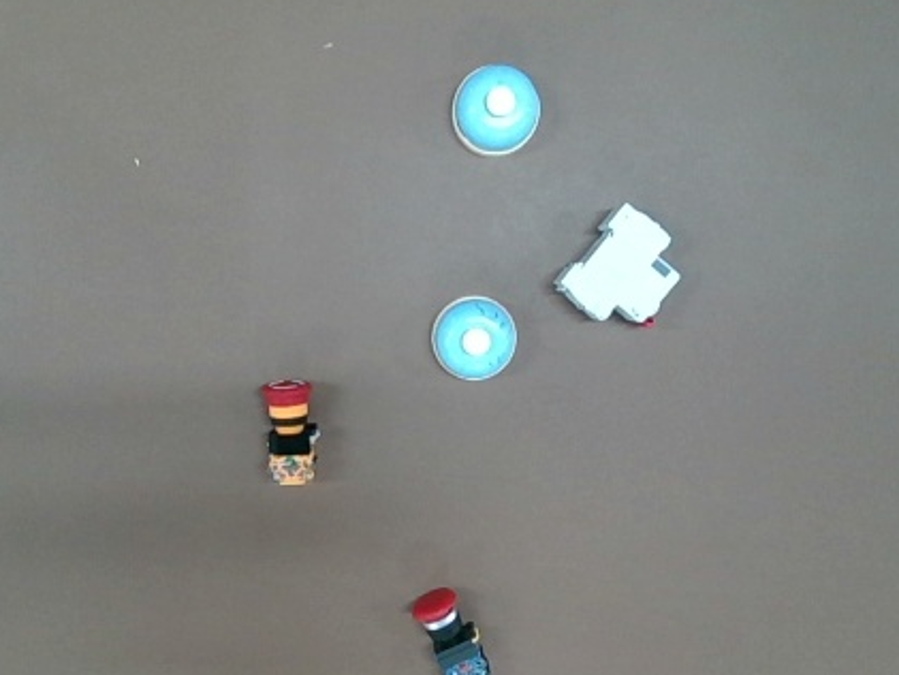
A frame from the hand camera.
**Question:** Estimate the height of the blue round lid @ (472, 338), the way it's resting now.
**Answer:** I'd say 0.037 meters.

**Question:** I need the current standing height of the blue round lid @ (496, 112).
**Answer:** I'd say 0.034 meters.

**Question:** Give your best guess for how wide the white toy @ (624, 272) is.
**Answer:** Looks like 0.078 meters.

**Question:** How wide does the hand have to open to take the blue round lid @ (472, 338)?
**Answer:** Just about 0.062 meters.

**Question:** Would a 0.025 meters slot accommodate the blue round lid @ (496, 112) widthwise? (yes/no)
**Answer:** No.

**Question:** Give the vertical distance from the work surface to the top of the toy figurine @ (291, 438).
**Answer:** Its top is 0.031 meters up.

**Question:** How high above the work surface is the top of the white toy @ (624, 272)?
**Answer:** It reaches 0.034 meters.

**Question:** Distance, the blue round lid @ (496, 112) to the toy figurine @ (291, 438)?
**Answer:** They're about 0.280 meters apart.

